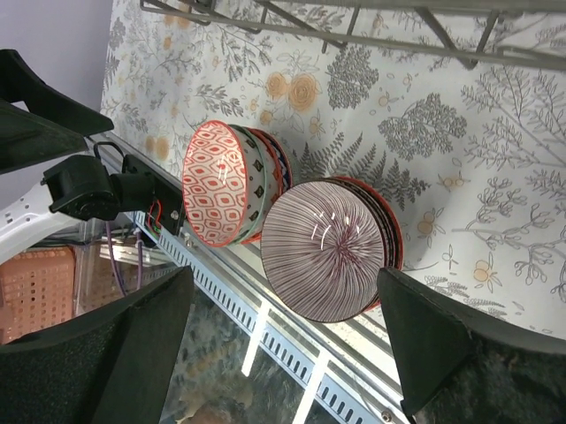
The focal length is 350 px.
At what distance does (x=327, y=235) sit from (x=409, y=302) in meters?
0.21

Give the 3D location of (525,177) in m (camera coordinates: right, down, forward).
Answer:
(0.179, -0.029, 0.256)

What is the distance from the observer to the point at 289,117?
39.4 cm

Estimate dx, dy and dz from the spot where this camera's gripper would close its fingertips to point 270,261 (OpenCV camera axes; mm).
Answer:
(-14, 22, 160)

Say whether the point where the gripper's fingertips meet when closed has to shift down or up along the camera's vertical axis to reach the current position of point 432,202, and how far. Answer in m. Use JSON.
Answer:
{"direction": "up", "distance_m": 0.030}

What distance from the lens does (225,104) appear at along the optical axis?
46.2 cm

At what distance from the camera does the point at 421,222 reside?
1.012ft

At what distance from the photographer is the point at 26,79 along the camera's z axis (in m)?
0.35

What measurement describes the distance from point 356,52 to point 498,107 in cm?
14.1

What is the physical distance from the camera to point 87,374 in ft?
0.23

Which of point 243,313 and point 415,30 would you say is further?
point 243,313

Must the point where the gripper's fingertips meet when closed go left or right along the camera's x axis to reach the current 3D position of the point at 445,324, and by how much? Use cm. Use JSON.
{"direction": "right", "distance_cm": 3.9}

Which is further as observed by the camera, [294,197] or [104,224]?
[104,224]

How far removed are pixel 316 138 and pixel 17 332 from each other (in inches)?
13.25

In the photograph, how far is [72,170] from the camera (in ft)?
1.55

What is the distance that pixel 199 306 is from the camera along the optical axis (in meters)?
0.54

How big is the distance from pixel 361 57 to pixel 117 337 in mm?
330

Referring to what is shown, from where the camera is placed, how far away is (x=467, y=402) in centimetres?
7.4

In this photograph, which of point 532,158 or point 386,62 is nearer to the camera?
point 532,158

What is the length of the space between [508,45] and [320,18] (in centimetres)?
18.4

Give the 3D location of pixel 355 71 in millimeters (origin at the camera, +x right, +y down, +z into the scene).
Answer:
(68, -142, 338)

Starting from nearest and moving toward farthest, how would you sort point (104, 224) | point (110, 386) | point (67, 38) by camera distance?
point (110, 386)
point (67, 38)
point (104, 224)

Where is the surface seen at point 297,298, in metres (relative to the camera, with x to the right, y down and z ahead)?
(0.010, 0.071, 0.300)

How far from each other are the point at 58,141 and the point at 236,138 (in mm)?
155

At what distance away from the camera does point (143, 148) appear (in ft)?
2.00

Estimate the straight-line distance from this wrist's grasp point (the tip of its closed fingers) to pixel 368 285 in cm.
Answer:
15.4

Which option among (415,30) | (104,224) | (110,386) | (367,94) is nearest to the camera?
(110,386)
